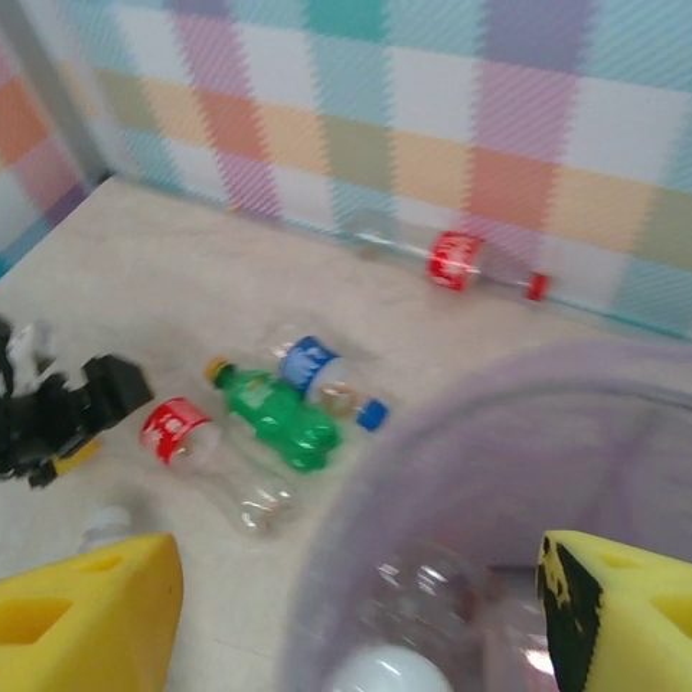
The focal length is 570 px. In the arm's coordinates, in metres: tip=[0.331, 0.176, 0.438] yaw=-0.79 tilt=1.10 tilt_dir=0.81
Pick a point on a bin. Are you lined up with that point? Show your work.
Bin: pixel (587, 417)
Going straight down, the gripper lands at: (383, 681)
Gap right in the picture ≈ 0.097 m
Gap up in the picture ≈ 0.102 m
Picture right, in the arm's axes = (cos(yaw), sin(yaw)) = (cos(-0.79), sin(-0.79)) = (0.704, -0.710)
Picture up, in the arm's axes = (-sin(yaw), cos(yaw)) = (0.710, 0.704)
Move = gap right * picture right + gap up * picture up = 0.097 * (0.704, -0.710) + 0.102 * (0.710, 0.704) = (0.141, 0.003) m
Target = tip + move = (0.331, 0.176) + (0.141, 0.003) = (0.472, 0.179) m
Length of the move = sqrt(0.141^2 + 0.003^2) = 0.141 m
Lined up (within 0.02 m)? 0.141 >= 0.02, so no
